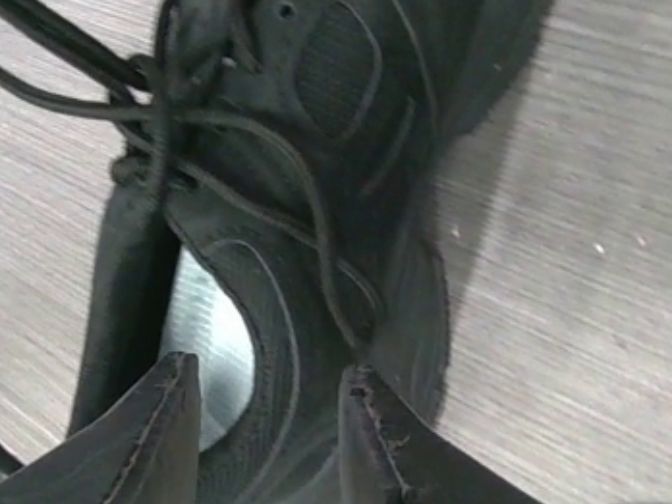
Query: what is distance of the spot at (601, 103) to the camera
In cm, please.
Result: 23.9
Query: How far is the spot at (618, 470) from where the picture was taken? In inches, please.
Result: 10.0
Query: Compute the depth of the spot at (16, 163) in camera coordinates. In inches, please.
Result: 15.5
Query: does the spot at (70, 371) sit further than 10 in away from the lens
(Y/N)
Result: Y
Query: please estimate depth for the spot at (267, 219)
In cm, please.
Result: 19.4
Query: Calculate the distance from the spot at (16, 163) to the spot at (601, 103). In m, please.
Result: 0.275
